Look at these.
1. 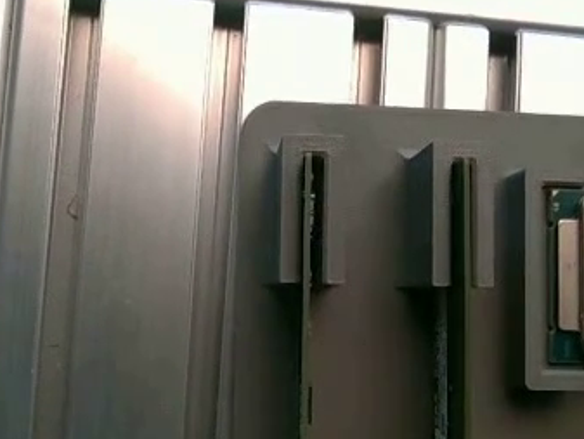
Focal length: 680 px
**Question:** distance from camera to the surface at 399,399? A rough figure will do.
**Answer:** 18cm

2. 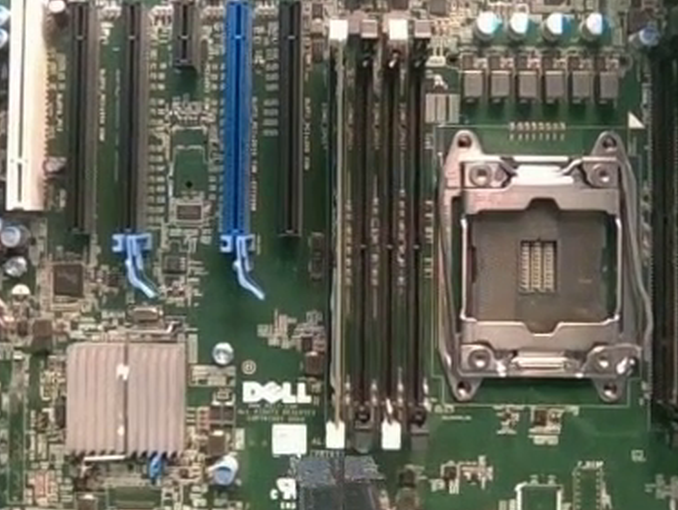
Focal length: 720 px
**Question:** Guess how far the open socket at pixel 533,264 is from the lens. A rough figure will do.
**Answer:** 28cm

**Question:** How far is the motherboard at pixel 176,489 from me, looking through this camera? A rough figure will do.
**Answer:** 28cm

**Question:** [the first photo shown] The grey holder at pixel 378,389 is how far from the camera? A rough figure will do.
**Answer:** 18cm

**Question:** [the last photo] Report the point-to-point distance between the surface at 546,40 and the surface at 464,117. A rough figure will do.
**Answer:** 4cm

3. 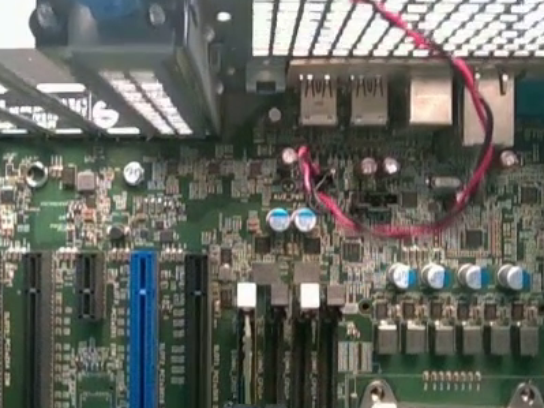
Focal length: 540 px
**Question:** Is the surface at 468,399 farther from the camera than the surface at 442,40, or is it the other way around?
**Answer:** the surface at 468,399

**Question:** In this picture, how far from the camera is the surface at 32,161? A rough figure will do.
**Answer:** 20cm

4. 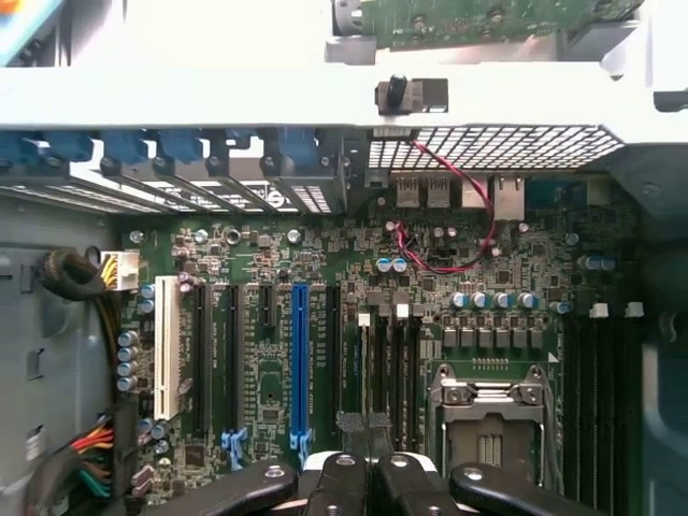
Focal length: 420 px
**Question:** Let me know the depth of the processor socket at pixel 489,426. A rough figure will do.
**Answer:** 26cm

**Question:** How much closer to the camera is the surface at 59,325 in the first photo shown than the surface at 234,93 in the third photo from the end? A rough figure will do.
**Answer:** 9cm

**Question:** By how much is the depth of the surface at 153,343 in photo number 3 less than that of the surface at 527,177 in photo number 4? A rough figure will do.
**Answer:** 4cm

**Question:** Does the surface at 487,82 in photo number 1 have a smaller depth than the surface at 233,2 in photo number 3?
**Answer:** no

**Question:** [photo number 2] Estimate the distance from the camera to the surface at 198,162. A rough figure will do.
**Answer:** 28cm

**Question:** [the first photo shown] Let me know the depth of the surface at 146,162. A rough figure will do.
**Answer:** 19cm

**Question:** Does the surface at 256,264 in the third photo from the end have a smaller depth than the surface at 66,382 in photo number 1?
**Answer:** no

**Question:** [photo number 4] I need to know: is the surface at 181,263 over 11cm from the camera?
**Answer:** yes

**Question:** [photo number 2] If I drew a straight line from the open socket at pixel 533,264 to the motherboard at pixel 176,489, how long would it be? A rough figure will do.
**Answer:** 16cm

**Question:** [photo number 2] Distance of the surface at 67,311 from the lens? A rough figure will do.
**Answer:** 28cm

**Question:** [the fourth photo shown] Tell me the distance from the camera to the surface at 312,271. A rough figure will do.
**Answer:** 26cm

